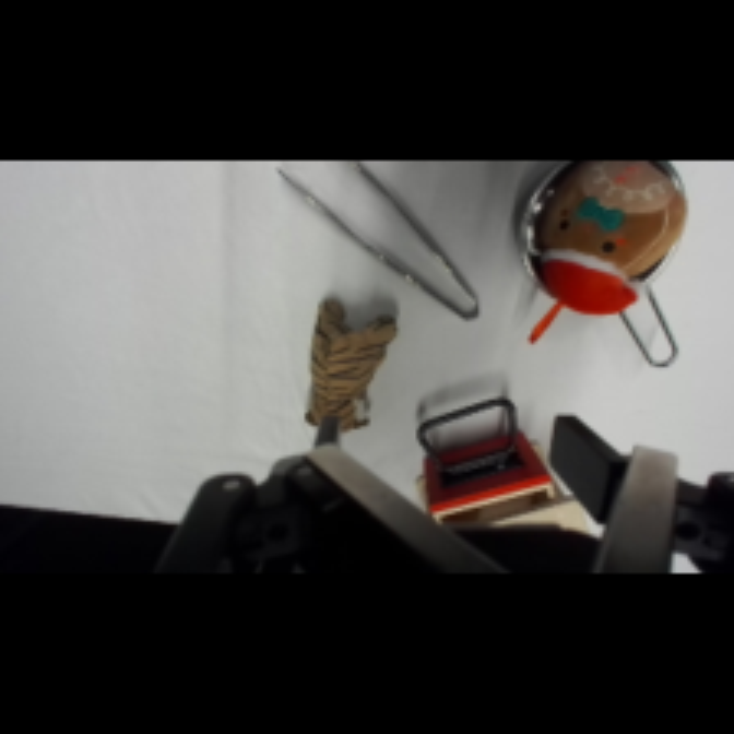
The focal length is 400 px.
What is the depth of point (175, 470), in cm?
51.0
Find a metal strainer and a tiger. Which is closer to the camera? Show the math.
Metal strainer: pixel (656, 335), depth ≈ 42.3 cm
Tiger: pixel (348, 368), depth ≈ 37.7 cm
Depths: 37.7 < 42.3
Closer: tiger
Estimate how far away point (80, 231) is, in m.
0.411
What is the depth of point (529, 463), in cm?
40.3
